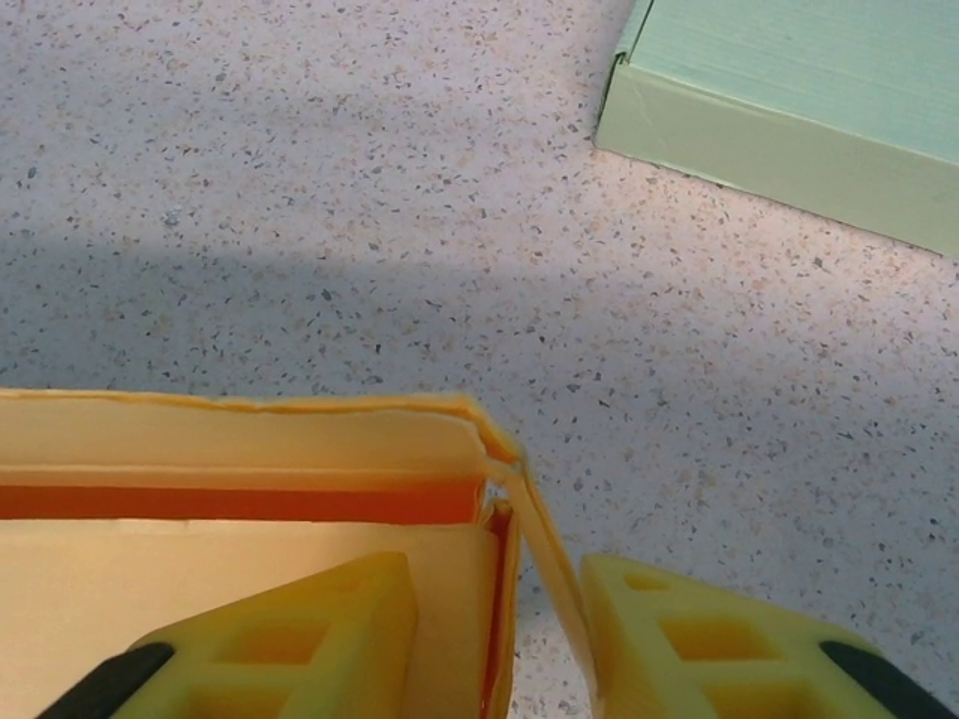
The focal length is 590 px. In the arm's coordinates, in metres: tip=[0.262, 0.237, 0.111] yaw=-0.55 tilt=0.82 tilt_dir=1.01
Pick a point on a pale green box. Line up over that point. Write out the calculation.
Pale green box: pixel (817, 105)
Where the gripper would land: (487, 584)
Offset right in the image ≈ 0.115 m
Offset up in the image ≈ 0.154 m
Image right, in the arm's axes = (cos(yaw), sin(yaw)) = (cos(-0.55), sin(-0.55)) = (0.853, -0.523)
Image up, in the arm's axes = (-sin(yaw), cos(yaw)) = (0.523, 0.853)
Move = offset right · image right + offset up · image up = 0.115 · (0.853, -0.523) + 0.154 · (0.523, 0.853) = (0.179, 0.071) m
Goal = tip + move = (0.262, 0.237) + (0.179, 0.071) = (0.441, 0.308) m
Distance to move = √(0.179² + 0.071²) = 0.193 m
Lined up before moving (within 0.02 m)? 0.193 ≥ 0.02, so no
